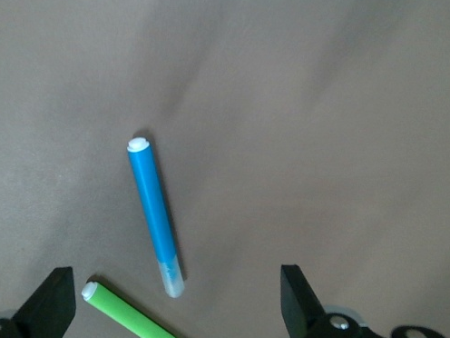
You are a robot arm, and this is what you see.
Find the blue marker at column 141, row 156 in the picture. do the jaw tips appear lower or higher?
lower
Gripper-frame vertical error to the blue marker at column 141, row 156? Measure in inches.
up 1.7
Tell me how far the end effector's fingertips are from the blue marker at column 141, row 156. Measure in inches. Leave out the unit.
3.7
